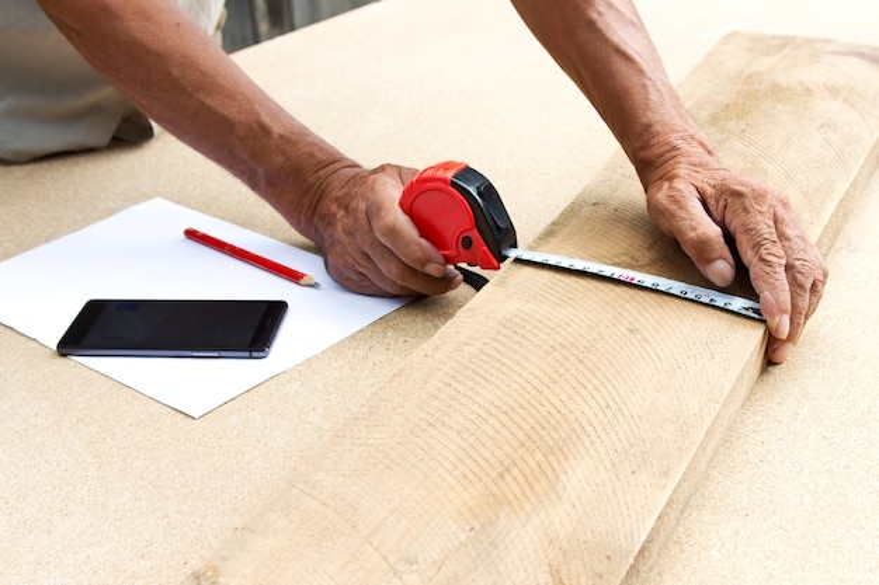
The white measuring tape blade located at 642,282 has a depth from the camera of 91 cm.
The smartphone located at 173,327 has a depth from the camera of 98 cm.
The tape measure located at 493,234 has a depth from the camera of 92 cm.
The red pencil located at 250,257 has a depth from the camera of 107 cm.
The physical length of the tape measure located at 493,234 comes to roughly 24 cm.
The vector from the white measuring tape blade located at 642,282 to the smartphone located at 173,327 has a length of 31 cm.
